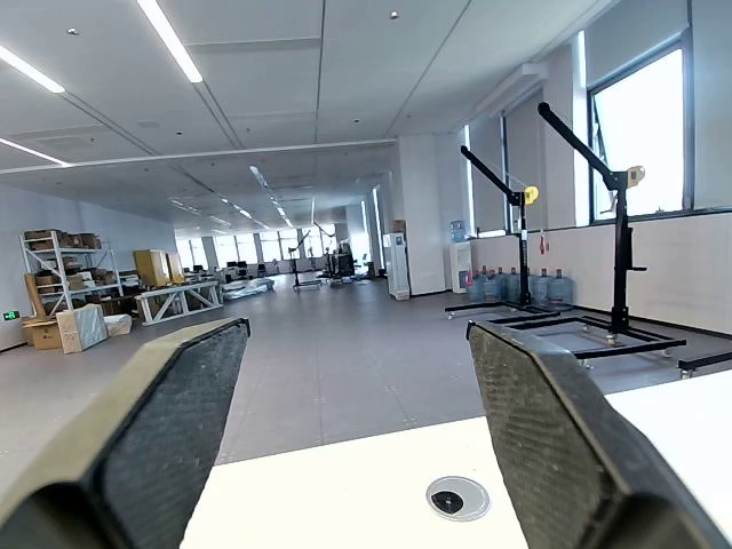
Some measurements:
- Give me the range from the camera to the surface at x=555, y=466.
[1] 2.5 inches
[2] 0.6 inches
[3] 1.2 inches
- 1
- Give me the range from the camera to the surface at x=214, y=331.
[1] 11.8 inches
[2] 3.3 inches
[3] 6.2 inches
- 2
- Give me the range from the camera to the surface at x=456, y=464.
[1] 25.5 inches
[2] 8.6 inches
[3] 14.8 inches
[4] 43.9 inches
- 3
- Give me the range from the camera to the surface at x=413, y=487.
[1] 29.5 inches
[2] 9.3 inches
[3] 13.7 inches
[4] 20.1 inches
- 3
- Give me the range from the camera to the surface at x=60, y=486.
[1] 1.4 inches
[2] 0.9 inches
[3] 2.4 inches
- 3
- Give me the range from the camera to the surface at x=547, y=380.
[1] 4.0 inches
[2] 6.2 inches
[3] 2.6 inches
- 3
